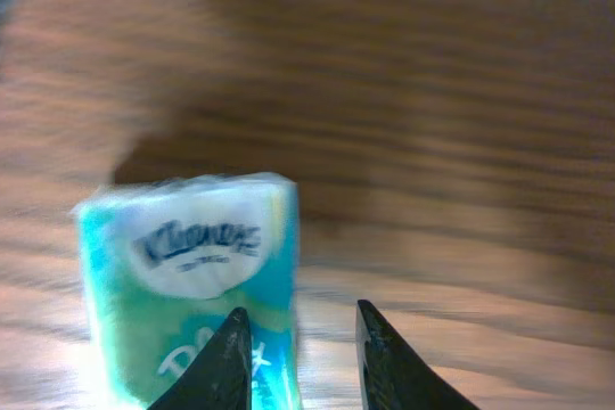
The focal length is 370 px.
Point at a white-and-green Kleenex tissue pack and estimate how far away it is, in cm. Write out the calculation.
Position in the image: (189, 240)
Opposite edges: (85, 293), (291, 291)
Size in the image = sqrt((291 - 85)^2 + (293 - 291)^2) = 206 px
Real size: about 4.7 cm
Distance from the camera = focal length * real size / size in the image = 370 * 4.7 / 206 = 8.4 cm
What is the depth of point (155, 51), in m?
0.106
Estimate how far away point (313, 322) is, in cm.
12.3
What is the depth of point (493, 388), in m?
0.136
